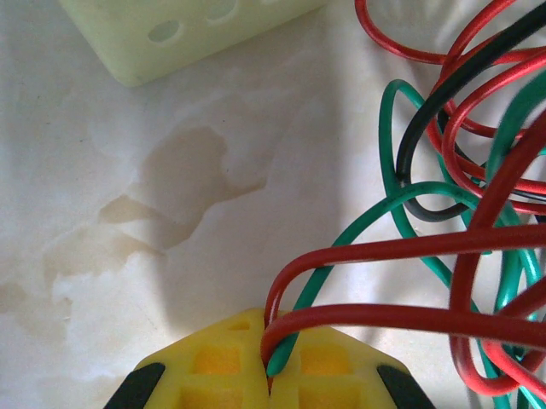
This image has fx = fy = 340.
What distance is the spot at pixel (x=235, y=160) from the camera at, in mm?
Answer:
98mm
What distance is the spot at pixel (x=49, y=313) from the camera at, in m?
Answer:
0.087m
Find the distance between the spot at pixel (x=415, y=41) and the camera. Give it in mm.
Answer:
111mm
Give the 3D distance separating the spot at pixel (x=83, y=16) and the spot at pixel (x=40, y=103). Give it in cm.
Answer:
3.9cm
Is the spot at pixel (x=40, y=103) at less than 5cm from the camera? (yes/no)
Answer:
no
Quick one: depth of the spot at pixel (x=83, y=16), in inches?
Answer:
2.5in
